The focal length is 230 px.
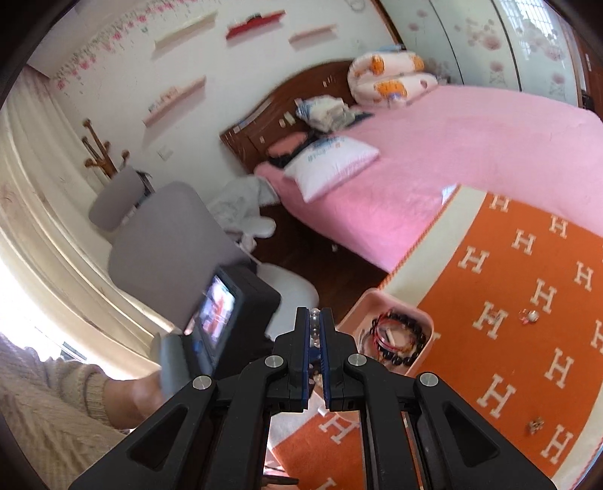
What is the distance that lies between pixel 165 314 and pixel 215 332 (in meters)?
0.86

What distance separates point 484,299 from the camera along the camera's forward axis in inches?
11.05

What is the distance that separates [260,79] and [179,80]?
63.6cm

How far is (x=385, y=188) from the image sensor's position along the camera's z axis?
791mm

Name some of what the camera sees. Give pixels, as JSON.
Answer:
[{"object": "pearl necklace", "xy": [314, 319]}]

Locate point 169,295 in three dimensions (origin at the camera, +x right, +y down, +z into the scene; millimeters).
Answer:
(-568, 148, 803)

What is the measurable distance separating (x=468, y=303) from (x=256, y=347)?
0.32m

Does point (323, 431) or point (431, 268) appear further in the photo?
point (431, 268)

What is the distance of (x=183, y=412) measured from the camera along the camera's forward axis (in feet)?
0.17

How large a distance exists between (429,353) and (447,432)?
285mm

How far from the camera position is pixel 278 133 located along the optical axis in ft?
5.03

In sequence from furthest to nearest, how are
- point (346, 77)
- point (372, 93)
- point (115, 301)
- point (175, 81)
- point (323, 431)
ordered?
point (346, 77)
point (372, 93)
point (175, 81)
point (115, 301)
point (323, 431)

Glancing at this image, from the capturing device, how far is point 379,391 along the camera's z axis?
6.2 cm

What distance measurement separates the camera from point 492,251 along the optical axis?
1.042ft

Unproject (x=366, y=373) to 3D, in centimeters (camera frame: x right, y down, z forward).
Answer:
(1.9, 3.9, 7.2)

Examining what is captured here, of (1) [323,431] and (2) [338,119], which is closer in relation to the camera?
(1) [323,431]

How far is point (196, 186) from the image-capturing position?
61.01 inches

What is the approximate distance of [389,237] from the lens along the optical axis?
0.70 metres
